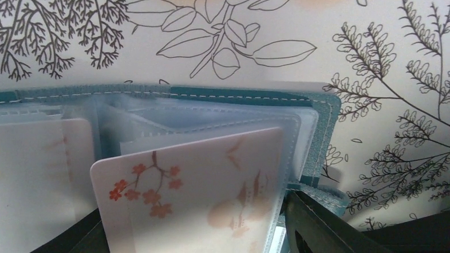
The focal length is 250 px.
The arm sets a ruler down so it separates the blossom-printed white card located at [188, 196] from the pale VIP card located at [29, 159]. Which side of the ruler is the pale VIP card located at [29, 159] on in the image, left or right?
Left.
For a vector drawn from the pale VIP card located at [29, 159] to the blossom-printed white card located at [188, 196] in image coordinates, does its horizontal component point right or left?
Right.
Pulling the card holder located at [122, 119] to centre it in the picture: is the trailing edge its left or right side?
Left.
